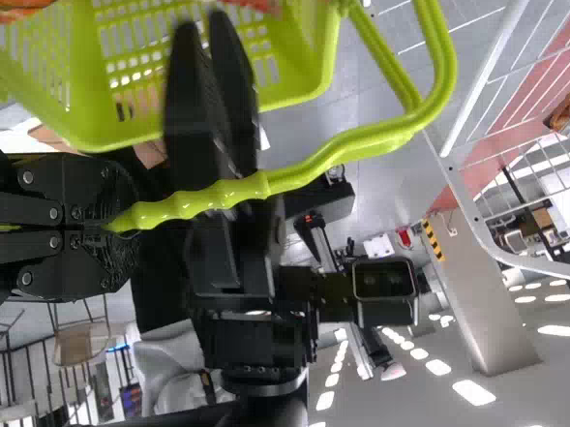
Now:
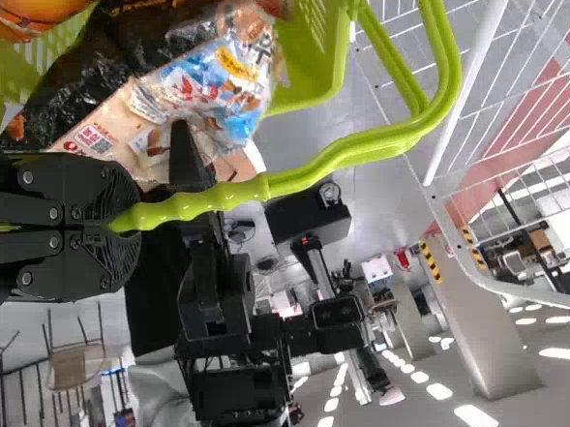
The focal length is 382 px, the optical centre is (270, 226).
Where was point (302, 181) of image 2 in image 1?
moved
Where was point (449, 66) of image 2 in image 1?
moved
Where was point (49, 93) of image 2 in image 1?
moved
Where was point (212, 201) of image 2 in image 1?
moved
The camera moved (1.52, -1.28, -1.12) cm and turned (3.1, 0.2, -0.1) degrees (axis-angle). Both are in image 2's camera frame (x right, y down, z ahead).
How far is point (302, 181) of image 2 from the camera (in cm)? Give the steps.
Match in image 1: it moved, so can't triangulate
Depth by eye ≈ 21.1 cm
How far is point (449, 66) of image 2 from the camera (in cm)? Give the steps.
Match in image 1: it moved, so can't triangulate
Depth by eye ≈ 20.5 cm
